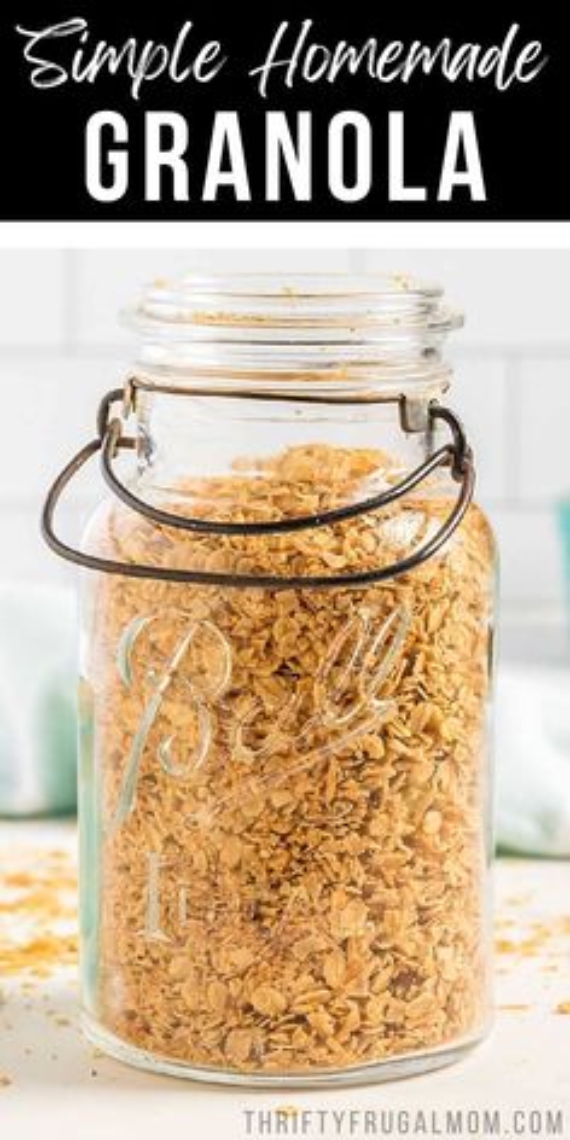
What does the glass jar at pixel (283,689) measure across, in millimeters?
roughly 98 mm
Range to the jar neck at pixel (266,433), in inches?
roughly 33.0 in
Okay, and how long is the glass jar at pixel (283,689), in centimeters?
roughly 19.3 cm
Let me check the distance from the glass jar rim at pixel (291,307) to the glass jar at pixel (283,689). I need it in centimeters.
roughly 9.4 cm
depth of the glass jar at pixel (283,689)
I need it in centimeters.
roughly 81.1 cm
